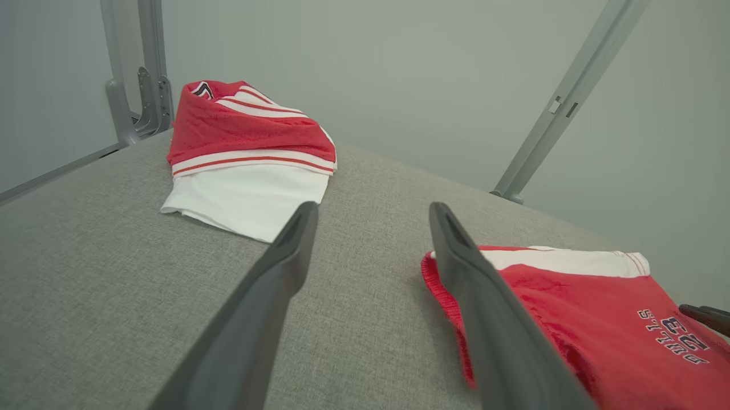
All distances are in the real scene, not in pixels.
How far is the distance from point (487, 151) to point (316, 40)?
0.435 m

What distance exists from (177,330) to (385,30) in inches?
22.48

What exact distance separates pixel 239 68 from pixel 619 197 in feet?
3.011

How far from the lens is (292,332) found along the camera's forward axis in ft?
0.566

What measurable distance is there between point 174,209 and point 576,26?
0.683 m

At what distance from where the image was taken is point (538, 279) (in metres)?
0.244

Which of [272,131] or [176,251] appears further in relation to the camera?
[272,131]

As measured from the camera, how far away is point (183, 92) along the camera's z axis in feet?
0.814

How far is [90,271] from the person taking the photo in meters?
0.170

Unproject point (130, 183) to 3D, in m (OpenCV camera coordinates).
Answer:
(-0.207, -0.011, 0.239)

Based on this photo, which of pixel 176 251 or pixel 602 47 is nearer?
pixel 176 251

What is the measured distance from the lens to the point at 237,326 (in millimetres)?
62

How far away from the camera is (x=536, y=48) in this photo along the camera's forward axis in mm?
515

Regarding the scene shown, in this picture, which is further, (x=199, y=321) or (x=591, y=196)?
(x=591, y=196)

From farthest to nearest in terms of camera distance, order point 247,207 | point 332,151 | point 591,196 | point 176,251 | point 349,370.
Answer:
1. point 591,196
2. point 332,151
3. point 247,207
4. point 176,251
5. point 349,370

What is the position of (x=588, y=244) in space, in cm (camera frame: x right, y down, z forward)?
(29.4, 6.4, 35.8)

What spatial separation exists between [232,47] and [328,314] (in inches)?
24.89

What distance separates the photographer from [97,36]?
1.688 ft

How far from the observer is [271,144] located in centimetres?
26.8

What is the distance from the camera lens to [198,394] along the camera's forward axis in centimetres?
5.0

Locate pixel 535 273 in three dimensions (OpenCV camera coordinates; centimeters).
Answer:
(15.4, 6.9, 24.8)

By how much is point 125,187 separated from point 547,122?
693mm

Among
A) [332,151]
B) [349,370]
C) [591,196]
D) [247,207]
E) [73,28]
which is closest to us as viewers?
[349,370]
